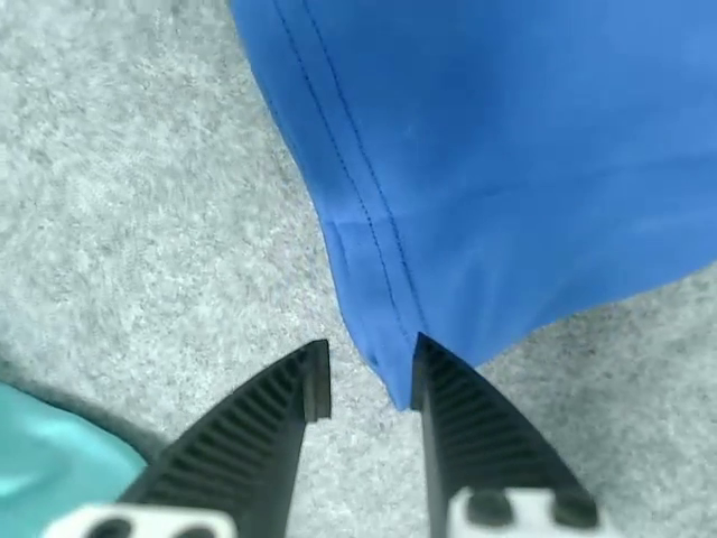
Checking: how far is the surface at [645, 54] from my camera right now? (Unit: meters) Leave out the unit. 0.171
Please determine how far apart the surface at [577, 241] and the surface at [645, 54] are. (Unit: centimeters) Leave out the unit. 6.7
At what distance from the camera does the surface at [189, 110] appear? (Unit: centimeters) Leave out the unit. 18.0
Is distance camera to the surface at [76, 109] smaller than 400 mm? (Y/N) Y.
